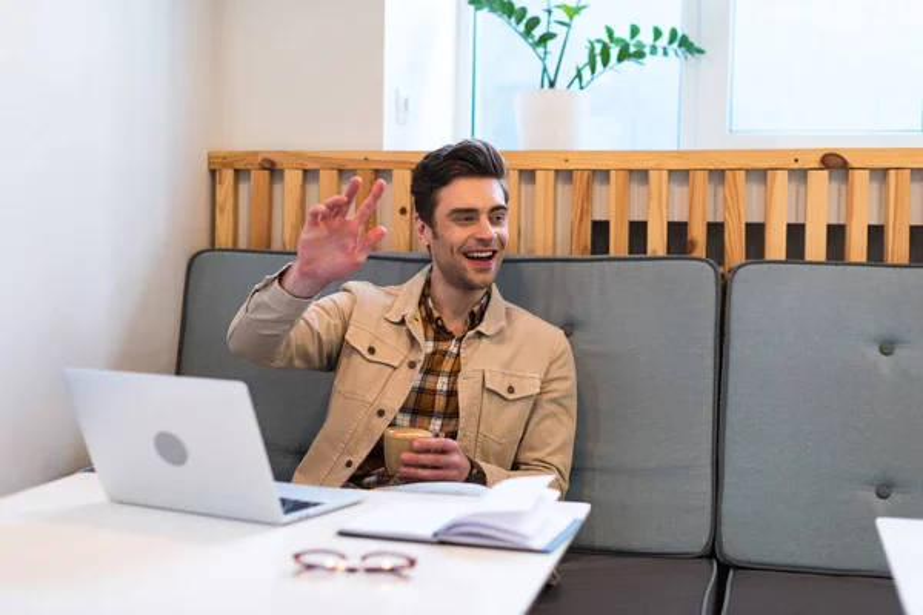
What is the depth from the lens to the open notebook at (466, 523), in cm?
126.6
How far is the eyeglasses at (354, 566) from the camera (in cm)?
115.2
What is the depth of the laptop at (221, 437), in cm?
130.9
